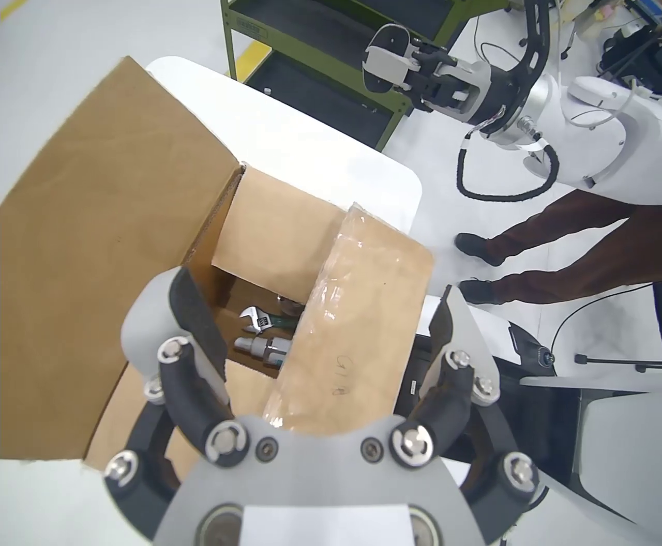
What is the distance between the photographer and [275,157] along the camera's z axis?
45.6 centimetres

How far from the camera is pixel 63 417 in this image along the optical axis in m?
0.168

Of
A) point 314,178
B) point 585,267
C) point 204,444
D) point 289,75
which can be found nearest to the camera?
point 204,444

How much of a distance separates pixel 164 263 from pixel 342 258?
169mm

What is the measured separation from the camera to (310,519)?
4.7 cm

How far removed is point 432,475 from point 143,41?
1934mm

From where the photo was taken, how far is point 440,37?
58.9cm

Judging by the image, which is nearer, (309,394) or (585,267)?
(309,394)

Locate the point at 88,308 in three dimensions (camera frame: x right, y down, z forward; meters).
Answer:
(-0.181, 0.025, 0.181)

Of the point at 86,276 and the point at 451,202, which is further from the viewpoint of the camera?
the point at 451,202

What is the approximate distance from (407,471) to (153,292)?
9.9 centimetres

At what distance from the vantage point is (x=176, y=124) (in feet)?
0.694

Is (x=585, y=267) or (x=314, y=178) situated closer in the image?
(x=314, y=178)

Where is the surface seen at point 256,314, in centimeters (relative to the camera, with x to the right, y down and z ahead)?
(-9.9, 5.8, 37.5)

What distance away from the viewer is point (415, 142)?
131.3 cm

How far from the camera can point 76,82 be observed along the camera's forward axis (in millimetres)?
1042

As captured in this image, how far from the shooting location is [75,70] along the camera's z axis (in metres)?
1.057

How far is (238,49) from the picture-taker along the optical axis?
1.215 meters

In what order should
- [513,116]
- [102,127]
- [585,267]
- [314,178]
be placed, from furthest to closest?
[585,267]
[314,178]
[513,116]
[102,127]

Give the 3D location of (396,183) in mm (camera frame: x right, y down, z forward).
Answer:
(151, -186, 493)

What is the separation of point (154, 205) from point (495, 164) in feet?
5.627

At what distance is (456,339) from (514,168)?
179.9cm

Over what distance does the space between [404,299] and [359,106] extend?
121.0cm
